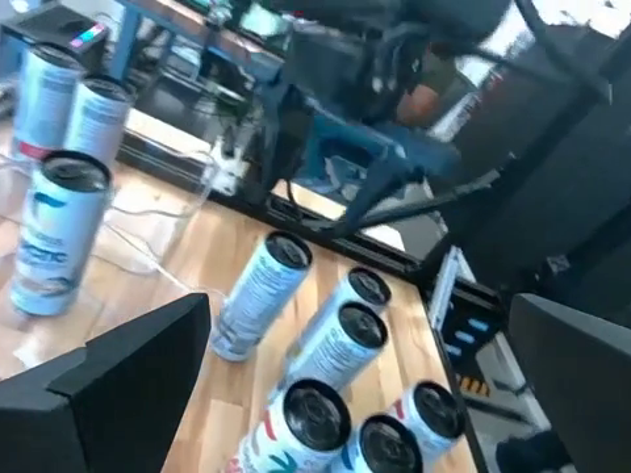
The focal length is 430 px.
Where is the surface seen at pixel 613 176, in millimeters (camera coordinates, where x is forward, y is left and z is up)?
(2246, -1615, 324)

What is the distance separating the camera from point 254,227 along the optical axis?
701mm

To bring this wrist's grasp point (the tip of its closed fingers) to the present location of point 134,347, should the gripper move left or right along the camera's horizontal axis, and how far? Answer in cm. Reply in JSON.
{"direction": "left", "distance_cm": 4.4}

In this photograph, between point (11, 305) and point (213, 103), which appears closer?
point (11, 305)

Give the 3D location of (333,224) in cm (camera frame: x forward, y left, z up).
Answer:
(76.4, -3.2, 2.2)

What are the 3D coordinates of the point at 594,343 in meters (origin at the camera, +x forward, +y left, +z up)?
(0.077, -0.052, -0.020)

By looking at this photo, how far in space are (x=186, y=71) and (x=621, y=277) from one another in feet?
8.598

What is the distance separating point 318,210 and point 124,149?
1.169ft

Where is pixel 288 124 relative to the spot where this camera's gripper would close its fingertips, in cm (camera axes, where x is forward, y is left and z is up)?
(23.0, 3.4, 10.9)

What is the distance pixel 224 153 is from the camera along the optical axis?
797 millimetres

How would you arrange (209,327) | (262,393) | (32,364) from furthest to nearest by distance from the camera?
(262,393) → (32,364) → (209,327)

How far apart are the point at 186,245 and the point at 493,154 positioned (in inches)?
114.98

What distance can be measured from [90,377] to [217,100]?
2.797 metres

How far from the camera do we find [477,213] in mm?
740

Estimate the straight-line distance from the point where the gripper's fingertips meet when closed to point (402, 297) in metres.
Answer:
0.683

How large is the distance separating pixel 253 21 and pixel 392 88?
5.234 feet

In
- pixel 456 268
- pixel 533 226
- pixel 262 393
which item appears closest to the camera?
pixel 262 393

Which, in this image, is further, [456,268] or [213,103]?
[213,103]

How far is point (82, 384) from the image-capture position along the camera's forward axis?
2.41 inches

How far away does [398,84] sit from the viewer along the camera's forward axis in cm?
28.8

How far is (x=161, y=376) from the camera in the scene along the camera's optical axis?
0.266 feet

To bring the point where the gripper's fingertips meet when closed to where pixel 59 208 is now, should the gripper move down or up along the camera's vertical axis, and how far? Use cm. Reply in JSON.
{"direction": "up", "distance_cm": 4.3}

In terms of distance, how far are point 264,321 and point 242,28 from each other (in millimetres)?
1459

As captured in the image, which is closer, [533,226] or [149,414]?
[149,414]

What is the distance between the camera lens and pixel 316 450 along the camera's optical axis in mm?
275

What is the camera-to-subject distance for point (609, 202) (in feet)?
7.251

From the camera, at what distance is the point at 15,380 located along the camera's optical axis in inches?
2.49
